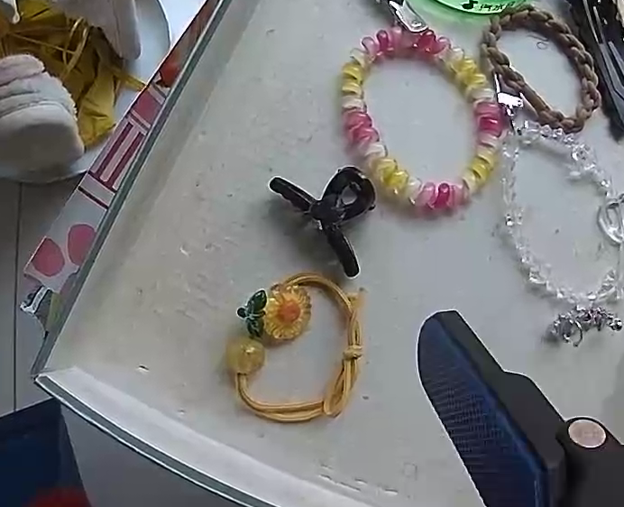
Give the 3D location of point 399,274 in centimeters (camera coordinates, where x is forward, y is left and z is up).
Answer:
(20.6, -3.3, -0.8)

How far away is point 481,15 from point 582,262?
113mm

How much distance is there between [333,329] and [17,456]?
2.222 feet

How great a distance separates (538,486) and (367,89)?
0.567ft

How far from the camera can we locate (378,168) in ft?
0.660

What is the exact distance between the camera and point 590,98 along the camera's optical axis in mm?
215

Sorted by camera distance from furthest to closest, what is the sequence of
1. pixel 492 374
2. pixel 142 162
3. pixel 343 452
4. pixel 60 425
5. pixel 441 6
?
pixel 60 425
pixel 441 6
pixel 343 452
pixel 142 162
pixel 492 374

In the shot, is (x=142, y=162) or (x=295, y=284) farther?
(x=295, y=284)

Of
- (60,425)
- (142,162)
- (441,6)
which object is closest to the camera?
(142,162)

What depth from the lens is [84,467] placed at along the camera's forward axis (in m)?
0.704

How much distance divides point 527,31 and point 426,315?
13.2 cm

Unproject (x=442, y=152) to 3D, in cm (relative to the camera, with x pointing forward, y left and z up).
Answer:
(21.3, -5.2, 3.8)

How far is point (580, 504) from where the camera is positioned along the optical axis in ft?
0.212

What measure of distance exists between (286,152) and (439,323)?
117mm

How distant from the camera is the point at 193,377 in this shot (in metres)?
0.199

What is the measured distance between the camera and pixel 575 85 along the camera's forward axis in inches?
8.71

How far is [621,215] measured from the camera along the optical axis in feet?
0.712

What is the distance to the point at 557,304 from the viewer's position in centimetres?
21.0

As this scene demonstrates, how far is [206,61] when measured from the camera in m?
0.191

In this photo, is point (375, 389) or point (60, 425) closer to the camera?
point (375, 389)

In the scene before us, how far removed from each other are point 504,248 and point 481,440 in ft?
0.428

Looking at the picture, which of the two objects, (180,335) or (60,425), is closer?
(180,335)

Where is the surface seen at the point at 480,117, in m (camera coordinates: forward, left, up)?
(0.212, -0.069, 0.051)
